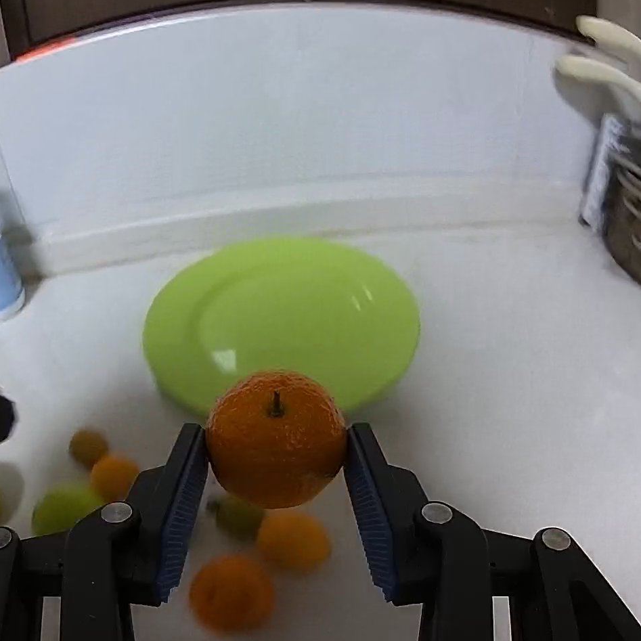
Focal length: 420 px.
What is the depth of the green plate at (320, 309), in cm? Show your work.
Real span: about 22.2 cm
Edges: (144, 329), (418, 321)
Apparent span = sqrt((418 - 144)^2 + (329 - 321)^2) = 274 px
Distance = focal length * real span / apparent span = 420 * 22.2 / 274 = 34.0 cm
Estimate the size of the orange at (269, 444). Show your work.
Real span: about 3.9 cm
Edges: (225, 489), (324, 390)
Apparent span = sqrt((324 - 225)^2 + (489 - 390)^2) = 140 px
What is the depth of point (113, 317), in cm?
38.1
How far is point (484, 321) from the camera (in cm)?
34.0
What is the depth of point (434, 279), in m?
0.390
